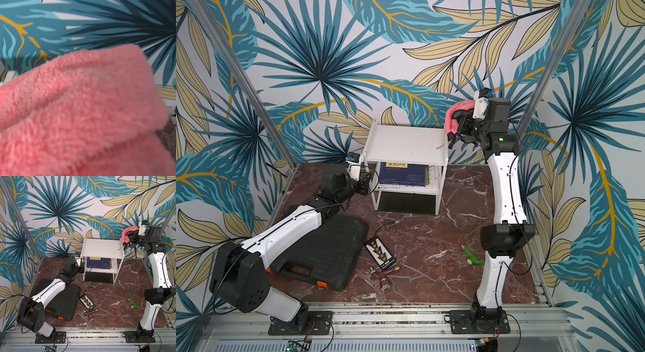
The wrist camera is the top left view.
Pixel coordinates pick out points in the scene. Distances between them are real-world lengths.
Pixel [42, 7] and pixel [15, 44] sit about 118mm from each other.
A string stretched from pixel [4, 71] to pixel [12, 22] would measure 168mm.
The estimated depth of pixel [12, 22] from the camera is 317mm.
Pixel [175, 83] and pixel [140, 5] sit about 269mm from each other.
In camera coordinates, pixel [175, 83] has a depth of 531mm.
